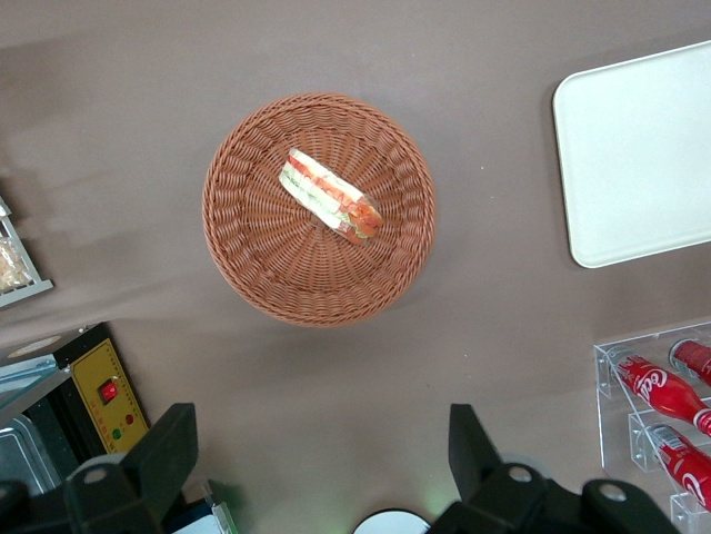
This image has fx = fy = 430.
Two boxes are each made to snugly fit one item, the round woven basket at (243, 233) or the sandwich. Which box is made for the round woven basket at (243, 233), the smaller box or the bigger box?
the bigger box

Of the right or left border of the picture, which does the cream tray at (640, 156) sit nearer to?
right

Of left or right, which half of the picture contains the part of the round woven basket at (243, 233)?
left

